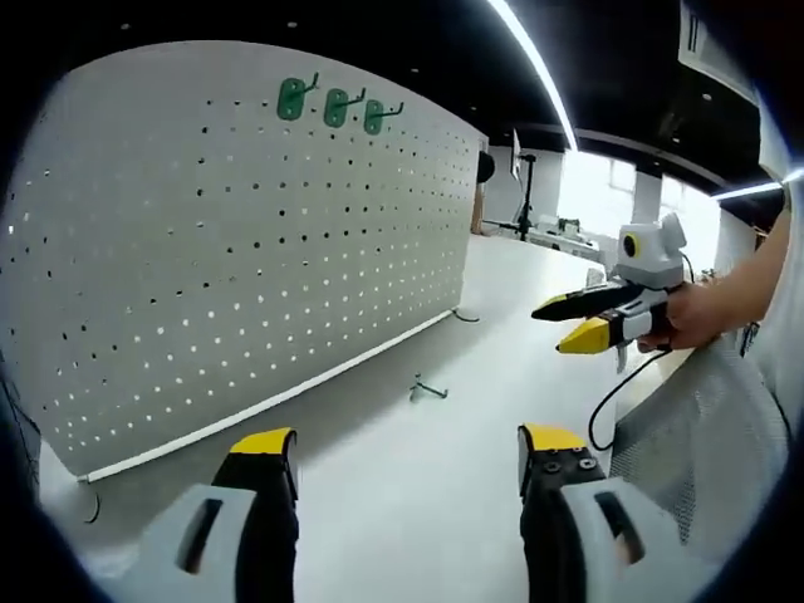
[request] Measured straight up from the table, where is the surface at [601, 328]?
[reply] 14.8 centimetres
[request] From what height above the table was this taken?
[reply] 22.4 centimetres
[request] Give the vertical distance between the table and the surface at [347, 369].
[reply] 0.0 centimetres
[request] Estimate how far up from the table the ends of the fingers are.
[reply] 12.8 centimetres
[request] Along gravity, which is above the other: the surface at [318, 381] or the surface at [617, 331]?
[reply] the surface at [617, 331]
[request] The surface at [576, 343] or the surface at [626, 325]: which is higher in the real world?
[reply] the surface at [626, 325]
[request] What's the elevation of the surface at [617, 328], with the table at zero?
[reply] 15.0 centimetres
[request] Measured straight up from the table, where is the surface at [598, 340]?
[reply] 13.7 centimetres
